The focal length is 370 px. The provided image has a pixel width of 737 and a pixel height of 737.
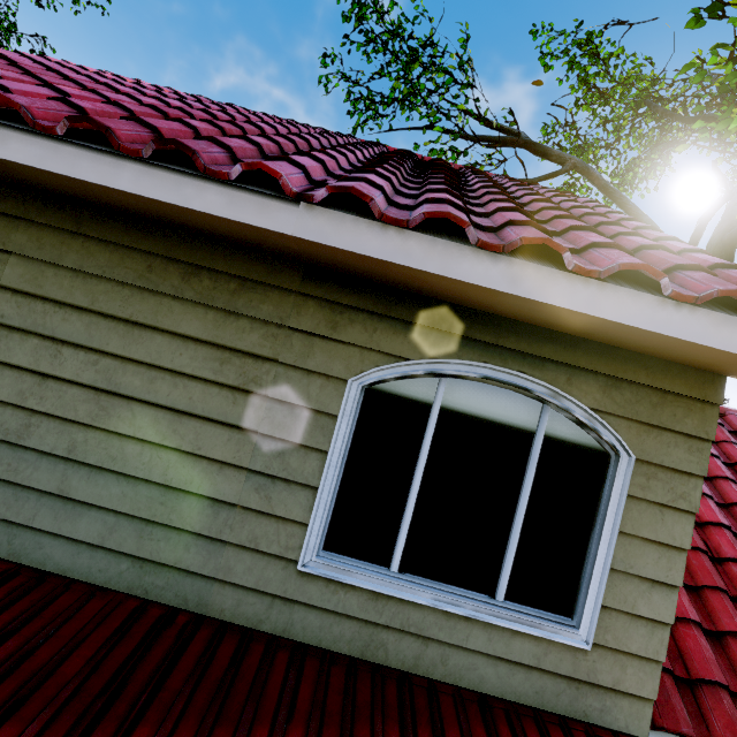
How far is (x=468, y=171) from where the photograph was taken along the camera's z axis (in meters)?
5.25

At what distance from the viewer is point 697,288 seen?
2.10m

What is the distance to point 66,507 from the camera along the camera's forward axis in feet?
8.16

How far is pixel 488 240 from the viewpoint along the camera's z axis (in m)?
2.13

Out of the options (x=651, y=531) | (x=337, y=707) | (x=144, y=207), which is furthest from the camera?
(x=651, y=531)

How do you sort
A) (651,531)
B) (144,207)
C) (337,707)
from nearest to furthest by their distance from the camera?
(337,707) → (144,207) → (651,531)

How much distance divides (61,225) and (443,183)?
288 cm

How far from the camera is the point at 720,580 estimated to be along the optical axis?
397 cm

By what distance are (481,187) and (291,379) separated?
290 cm

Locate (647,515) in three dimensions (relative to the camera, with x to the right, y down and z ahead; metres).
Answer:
(1.88, 0.99, 2.48)

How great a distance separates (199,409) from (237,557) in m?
1.03

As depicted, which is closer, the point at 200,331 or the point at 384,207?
the point at 384,207

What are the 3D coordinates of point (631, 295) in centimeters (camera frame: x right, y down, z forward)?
(148, -41, 207)

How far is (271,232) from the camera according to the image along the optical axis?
2.12m

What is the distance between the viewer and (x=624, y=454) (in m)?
2.50

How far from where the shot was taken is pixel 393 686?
91.7 inches

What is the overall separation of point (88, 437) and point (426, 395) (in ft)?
7.65

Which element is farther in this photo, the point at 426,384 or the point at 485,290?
the point at 426,384

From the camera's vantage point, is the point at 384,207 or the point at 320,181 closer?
the point at 384,207

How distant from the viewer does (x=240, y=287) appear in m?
2.56

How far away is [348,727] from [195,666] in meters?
0.93

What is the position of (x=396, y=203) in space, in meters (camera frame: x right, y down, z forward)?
(0.18, -1.08, 2.41)

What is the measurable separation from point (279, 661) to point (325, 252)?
254 cm
